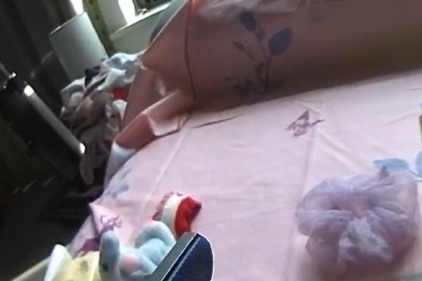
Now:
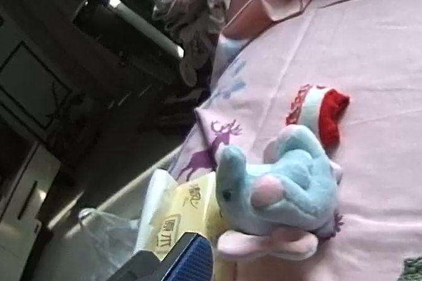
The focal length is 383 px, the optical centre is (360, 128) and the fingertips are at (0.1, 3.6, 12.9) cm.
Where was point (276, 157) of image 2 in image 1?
[141, 243]
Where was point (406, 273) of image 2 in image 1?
out of view
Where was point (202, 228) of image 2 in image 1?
out of view
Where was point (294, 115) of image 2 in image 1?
[158, 214]
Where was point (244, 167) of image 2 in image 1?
[118, 247]
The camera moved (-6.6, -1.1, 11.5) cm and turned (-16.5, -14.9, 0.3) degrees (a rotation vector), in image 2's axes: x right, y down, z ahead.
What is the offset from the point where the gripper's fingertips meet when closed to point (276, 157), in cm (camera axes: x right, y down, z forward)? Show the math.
In image 1: (141, 243)
Lens distortion: too large to triangulate
Estimated depth ~ 30.7 cm
Right of the camera = (x - centre x) * depth / focal length = (276 - 360) * 30.7 / 383 = -6.7 cm
Down from the camera = (y - centre y) * depth / focal length = (157 - 128) * 30.7 / 383 = 2.3 cm
Offset = (right, down, depth) - fingertips = (-6.7, 2.3, 30.7) - (0.1, 3.6, 12.9) = (-6.8, -1.3, 17.8) cm
Between the fingers? no
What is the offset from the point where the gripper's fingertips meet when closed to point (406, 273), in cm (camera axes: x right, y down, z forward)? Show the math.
In image 1: out of view, so can't triangulate
Estimated depth ~ 21.7 cm
Right of the camera ~ 2.7 cm
Down from the camera ~ 8.7 cm
Offset = (right, down, depth) - fingertips = (2.7, 8.7, 21.7) - (0.1, 3.6, 12.9) = (2.6, 5.1, 8.8) cm
Between the fingers? no
